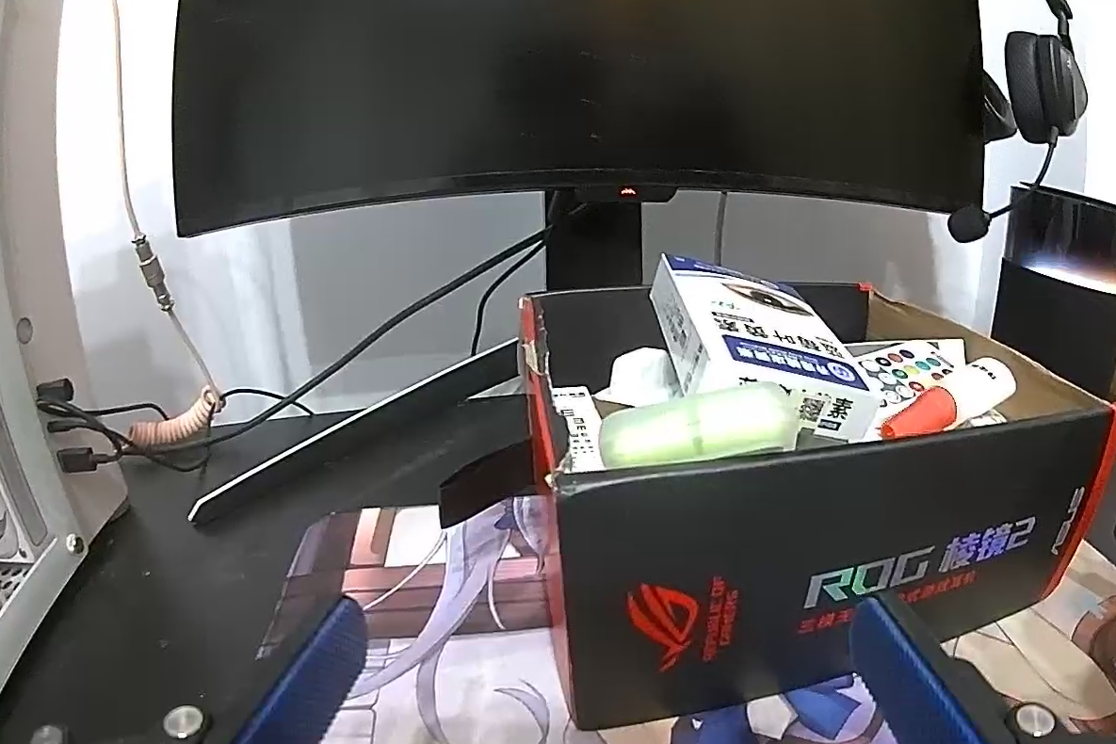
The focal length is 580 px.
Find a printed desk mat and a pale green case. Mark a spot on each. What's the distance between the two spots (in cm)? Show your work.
Printed desk mat: at (463, 743), depth: about 17.9 cm
Pale green case: at (695, 427), depth: about 14.8 cm
Offset across the image: about 13.3 cm
Depth offset = 17.9 - 14.8 = 3.1 cm
Straight-line distance = sqrt(offset across the image^2 + depth offset^2) = sqrt(13.3^2 + 3.1^2) = 13.7 cm
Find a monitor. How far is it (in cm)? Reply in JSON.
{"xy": [575, 8], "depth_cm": 28.9}
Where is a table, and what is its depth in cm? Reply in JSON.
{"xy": [172, 603], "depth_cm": 23.3}
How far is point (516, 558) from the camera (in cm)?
27.7
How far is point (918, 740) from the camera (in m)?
0.075
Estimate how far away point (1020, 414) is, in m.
0.232
